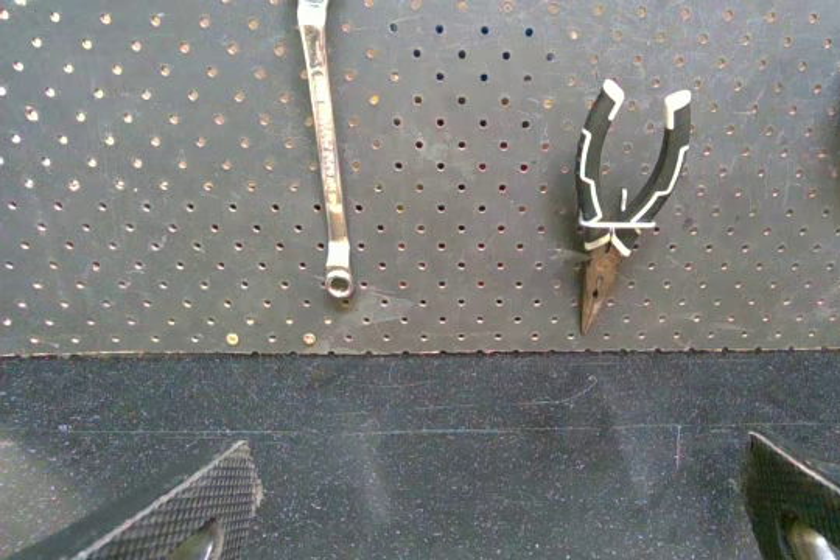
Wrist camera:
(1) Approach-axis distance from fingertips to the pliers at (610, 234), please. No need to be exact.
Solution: Approximately 22cm.
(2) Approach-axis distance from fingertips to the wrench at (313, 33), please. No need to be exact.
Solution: Approximately 22cm.
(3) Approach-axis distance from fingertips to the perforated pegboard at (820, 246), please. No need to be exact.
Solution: Approximately 26cm.
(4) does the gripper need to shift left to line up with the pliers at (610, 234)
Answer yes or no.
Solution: No.
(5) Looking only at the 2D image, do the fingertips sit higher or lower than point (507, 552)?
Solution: Higher.
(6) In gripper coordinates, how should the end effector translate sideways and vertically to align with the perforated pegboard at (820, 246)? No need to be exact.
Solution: 21cm to the right and 6cm down.
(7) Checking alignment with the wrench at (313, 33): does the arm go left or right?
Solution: Left.
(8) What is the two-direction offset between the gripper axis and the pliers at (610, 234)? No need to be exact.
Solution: 6cm to the right and 4cm down.
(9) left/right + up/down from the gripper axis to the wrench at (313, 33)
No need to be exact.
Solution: 11cm to the left and 7cm up.
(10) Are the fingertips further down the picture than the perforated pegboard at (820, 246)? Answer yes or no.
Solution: Yes.
